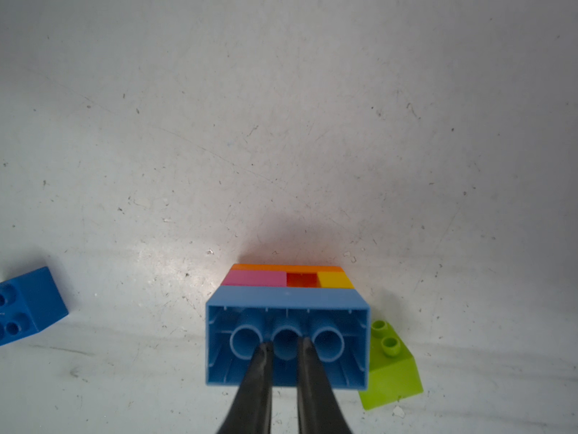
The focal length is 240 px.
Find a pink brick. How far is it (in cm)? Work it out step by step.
Location: (239, 277)
Opposite edges: (225, 277), (286, 279)
Apparent size = sqrt((286 - 225)**2 + (279 - 277)**2) = 61 px
Physical size ~ 3.1 cm
Depth = focal length * physical size / apparent size = 240 * 3.1 / 61 = 12.2 cm
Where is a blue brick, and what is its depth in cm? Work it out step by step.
Location: (15, 308)
Opposite edges: (5, 281), (25, 336)
Apparent size = sqrt((25 - 5)**2 + (336 - 281)**2) = 59 px
Physical size ~ 3.0 cm
Depth = focal length * physical size / apparent size = 240 * 3.0 / 59 = 12.2 cm
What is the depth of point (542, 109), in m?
0.13
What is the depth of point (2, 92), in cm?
13.4
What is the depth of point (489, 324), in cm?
15.1
